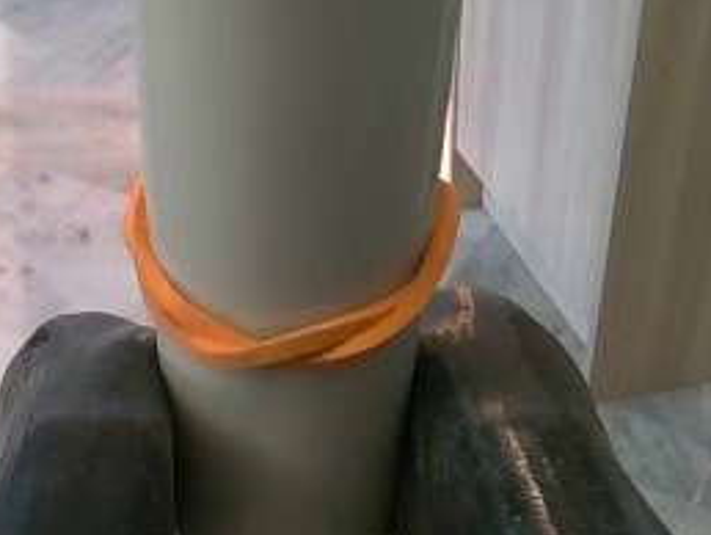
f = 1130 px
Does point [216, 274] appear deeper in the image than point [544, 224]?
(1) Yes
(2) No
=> 2
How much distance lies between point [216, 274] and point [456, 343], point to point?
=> 0.8 in.
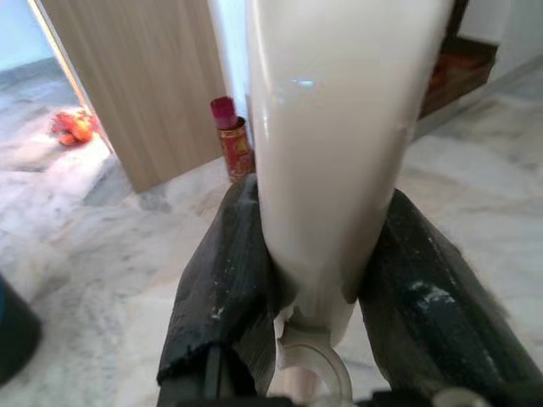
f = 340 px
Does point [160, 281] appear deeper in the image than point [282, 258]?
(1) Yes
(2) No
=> 1
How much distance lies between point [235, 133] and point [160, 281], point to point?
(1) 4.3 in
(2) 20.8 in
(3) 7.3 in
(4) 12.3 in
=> 2
